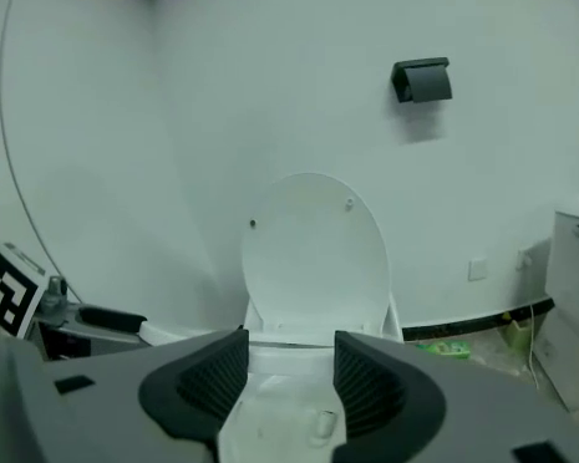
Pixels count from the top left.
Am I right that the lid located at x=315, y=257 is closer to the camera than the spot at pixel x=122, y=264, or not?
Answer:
Yes.
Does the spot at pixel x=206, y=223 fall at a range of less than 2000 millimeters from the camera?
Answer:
Yes.
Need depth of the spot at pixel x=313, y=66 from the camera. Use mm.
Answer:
575 millimeters.
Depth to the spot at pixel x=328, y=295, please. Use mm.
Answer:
435 millimeters.
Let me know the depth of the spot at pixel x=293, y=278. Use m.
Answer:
0.468 meters.
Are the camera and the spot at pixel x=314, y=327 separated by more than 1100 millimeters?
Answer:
No.
